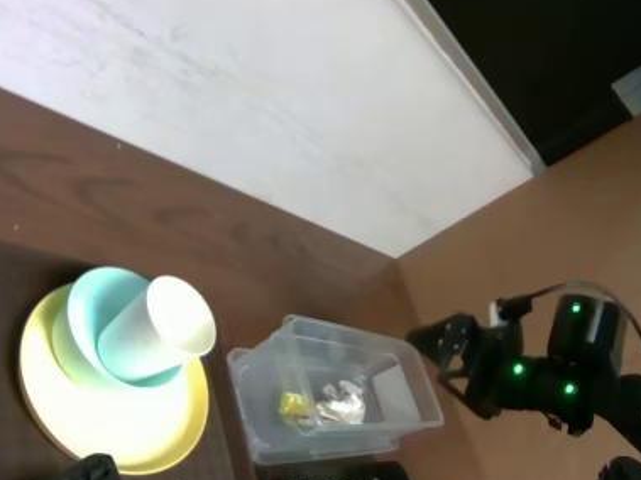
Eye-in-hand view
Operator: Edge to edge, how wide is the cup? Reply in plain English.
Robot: To fit around the cup, the fingers should spread 6.7 cm.
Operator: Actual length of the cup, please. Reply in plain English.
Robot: Along its longest axis, the cup measures 10.1 cm.
